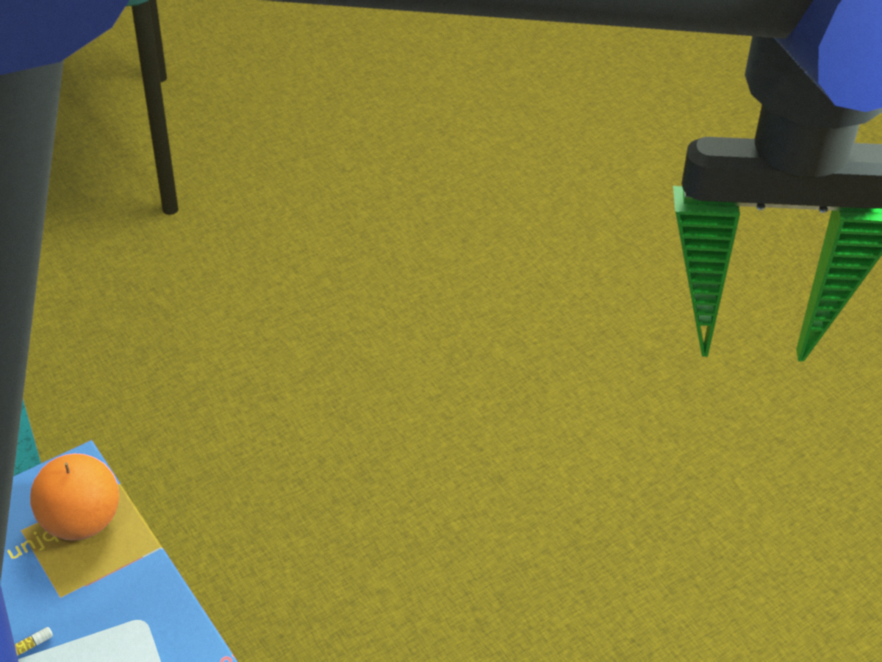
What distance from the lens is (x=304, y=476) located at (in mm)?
2139

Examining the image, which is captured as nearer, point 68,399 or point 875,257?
point 875,257

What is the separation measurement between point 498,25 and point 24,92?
2.480 metres

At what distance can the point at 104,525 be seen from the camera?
104.5 centimetres

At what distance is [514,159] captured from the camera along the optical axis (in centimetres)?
264.7

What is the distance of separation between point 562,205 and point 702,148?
1795 mm

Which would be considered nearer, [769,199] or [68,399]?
[769,199]

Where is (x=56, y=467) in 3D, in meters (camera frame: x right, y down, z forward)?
(-0.274, 0.097, 1.034)

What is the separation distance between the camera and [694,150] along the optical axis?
77.6 cm

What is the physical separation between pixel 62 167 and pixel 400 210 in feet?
2.023

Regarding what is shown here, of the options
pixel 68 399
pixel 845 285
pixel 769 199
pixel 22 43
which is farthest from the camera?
pixel 68 399

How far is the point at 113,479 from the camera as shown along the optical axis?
104.9 cm

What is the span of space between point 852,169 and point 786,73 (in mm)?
90

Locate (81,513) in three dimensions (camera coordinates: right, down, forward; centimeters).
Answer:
(-25.4, 12.9, 102.3)

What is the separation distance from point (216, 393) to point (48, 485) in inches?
48.08

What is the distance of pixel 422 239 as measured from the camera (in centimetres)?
249.5

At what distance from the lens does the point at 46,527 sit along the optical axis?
3.388 ft

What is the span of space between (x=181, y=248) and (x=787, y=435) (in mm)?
1048

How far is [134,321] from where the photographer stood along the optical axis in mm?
2345

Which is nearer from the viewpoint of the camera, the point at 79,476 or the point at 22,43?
the point at 22,43

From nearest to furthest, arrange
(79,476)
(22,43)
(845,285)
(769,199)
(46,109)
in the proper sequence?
(22,43)
(46,109)
(769,199)
(845,285)
(79,476)

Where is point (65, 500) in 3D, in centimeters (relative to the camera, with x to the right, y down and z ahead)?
(-26.4, 11.9, 102.0)

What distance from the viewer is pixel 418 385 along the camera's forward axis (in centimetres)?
226.6
